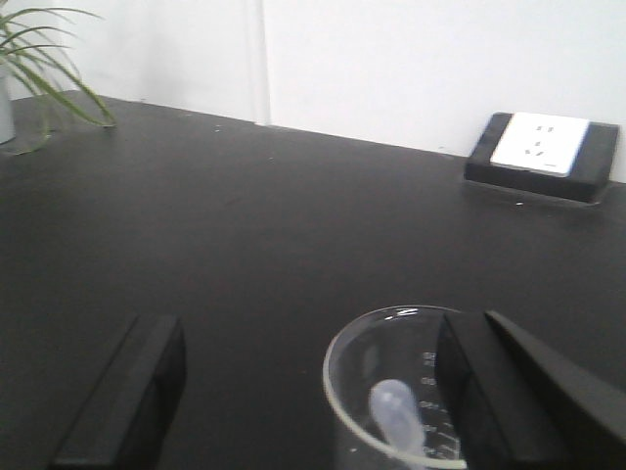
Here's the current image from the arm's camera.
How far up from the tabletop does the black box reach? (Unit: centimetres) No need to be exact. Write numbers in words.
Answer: six centimetres
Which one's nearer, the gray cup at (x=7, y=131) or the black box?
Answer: the black box
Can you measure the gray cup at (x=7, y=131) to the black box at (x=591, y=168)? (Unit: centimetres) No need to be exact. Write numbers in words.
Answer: ninety centimetres
